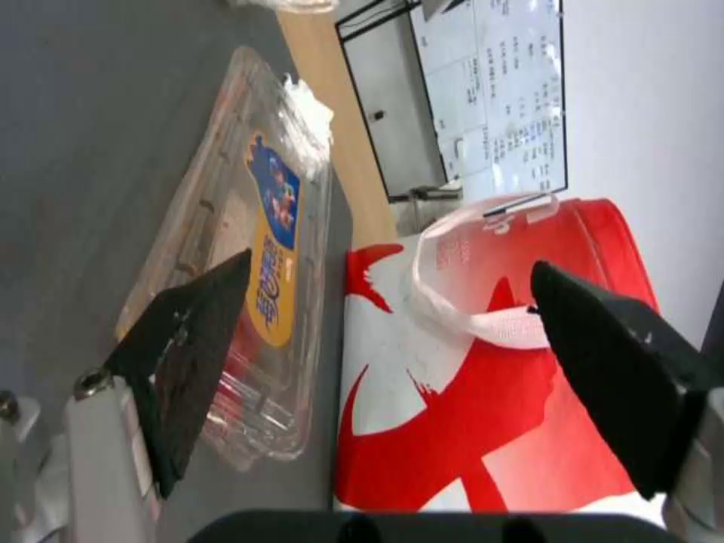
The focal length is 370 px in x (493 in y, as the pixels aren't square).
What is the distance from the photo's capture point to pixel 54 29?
6.51 inches

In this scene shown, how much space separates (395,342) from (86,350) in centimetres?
24.8

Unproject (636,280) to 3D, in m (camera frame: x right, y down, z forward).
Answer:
(0.194, 0.004, 0.257)

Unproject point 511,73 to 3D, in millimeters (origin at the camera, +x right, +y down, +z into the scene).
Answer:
(1164, -1162, 2831)

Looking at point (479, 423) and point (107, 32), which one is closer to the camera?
point (107, 32)

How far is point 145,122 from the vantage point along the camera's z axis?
206 millimetres

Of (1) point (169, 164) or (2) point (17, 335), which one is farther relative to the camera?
(1) point (169, 164)

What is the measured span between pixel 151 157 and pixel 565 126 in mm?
3291

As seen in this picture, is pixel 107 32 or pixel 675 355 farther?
pixel 107 32

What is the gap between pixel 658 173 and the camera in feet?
9.398

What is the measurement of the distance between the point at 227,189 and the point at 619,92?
3273mm

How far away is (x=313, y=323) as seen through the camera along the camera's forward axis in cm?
35.9

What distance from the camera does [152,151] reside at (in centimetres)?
20.8

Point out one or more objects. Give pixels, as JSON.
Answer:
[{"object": "box", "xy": [256, 227]}]

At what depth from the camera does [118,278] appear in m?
0.175

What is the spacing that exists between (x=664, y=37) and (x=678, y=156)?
71.5cm

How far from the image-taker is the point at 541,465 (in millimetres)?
267

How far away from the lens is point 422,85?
3.085 metres
